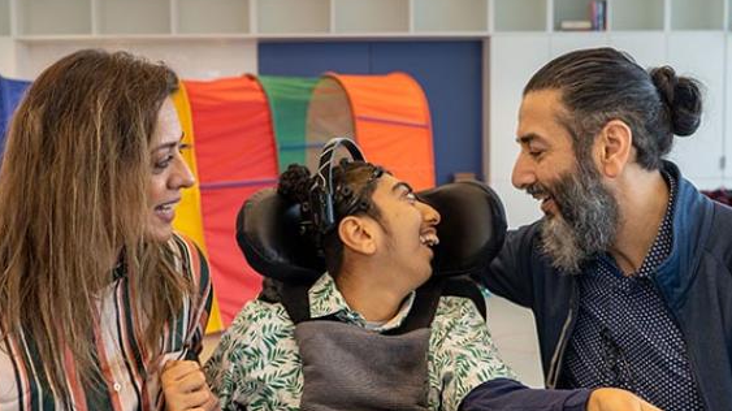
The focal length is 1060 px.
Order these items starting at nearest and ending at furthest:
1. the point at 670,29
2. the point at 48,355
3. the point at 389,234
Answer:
the point at 48,355 → the point at 389,234 → the point at 670,29

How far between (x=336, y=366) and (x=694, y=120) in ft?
2.44

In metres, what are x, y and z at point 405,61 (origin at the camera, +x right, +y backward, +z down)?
(0.34, -9.24, -1.24)

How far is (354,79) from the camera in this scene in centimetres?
662

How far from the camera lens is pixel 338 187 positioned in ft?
6.69

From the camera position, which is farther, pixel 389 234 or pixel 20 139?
pixel 389 234

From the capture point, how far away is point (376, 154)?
259 inches

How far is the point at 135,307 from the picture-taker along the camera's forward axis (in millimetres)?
1754

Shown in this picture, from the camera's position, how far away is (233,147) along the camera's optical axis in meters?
6.35

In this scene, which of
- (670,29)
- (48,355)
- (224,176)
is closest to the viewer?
(48,355)

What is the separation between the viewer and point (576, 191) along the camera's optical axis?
177 centimetres

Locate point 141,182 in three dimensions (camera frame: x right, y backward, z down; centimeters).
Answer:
(-36, -169, -4)

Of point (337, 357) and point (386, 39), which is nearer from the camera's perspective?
point (337, 357)

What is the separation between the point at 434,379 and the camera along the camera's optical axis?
73.9 inches

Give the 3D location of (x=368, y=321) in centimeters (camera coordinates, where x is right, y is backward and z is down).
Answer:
(0, -199, 22)

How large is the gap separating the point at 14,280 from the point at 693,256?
1071mm

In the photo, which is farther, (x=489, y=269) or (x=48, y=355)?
(x=489, y=269)

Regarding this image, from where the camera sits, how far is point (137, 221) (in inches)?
67.0

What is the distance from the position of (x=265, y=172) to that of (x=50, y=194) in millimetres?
4803

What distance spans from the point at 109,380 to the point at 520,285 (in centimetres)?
81

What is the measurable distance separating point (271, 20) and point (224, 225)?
3.29m

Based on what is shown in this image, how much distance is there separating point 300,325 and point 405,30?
7.42m

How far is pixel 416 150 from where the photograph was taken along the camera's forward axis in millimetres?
6874
